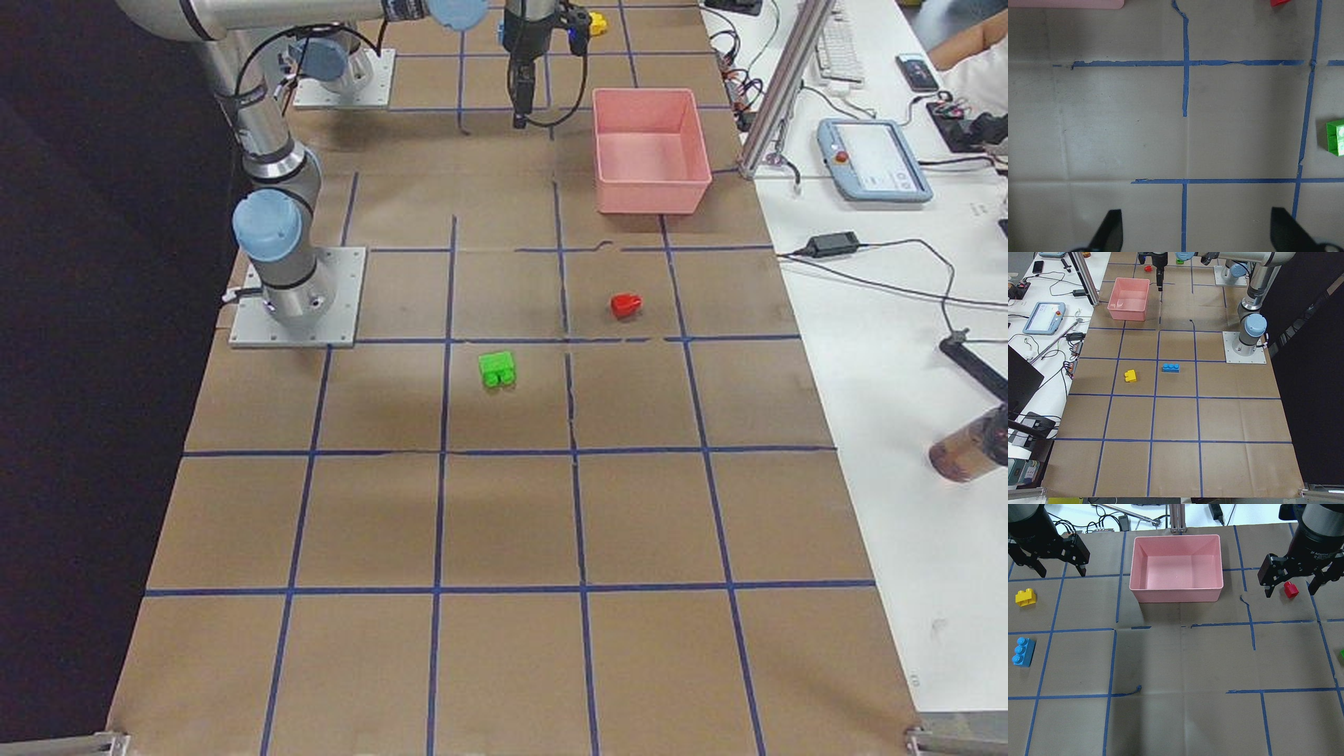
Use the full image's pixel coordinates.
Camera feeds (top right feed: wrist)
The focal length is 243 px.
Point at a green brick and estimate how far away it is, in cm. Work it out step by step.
Pixel: (1335, 137)
Edge pixels: (1334, 120), (1334, 154)
Span in the image = 154 - 120 = 34 px
Actual span ≈ 6.7 cm
Distance from the camera = focal length × actual span / span in the image = 243 × 6.7 / 34 = 47.9 cm
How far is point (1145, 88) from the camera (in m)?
0.465
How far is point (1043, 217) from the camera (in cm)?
52.5
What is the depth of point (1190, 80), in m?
0.462
